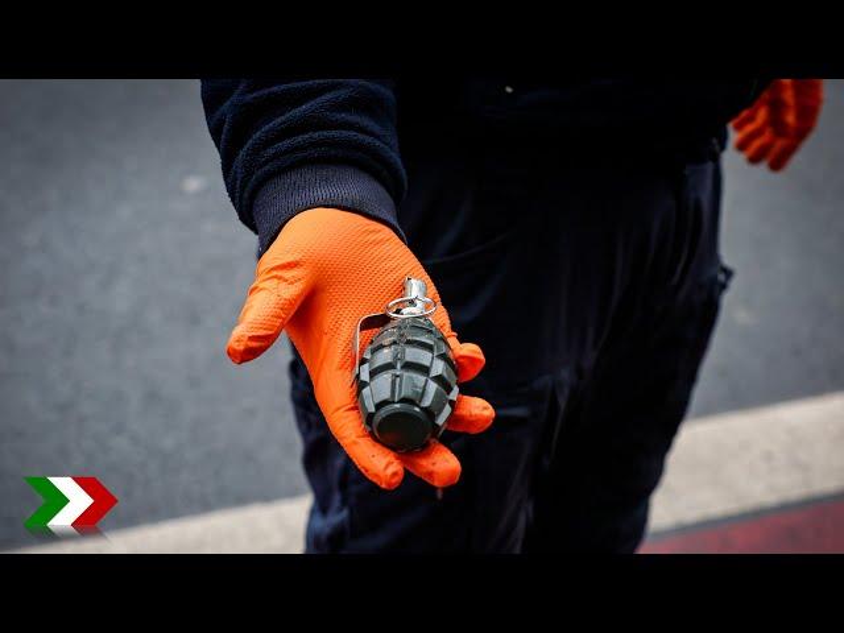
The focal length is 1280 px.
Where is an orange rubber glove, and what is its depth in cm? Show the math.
Position in the image: (327, 319)
Opposite edges: (285, 224), (443, 485)
Size in the image = √((443 − 285)² + (485 − 224)²) = 305 px
Real size ≈ 18.9 cm
Distance from the camera = focal length × real size / size in the image = 1280 × 18.9 / 305 = 79.3 cm
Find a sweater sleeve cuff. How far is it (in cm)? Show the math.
Position in the image: (319, 195)
Opposite edges: (252, 205), (387, 191)
Size in the image = √((387 − 252)² + (205 − 191)²) = 136 px
Real size ≈ 8.6 cm
Distance from the camera = focal length × real size / size in the image = 1280 × 8.6 / 136 = 80.9 cm
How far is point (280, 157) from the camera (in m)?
0.812
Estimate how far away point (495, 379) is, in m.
0.966
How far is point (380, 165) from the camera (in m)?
0.830
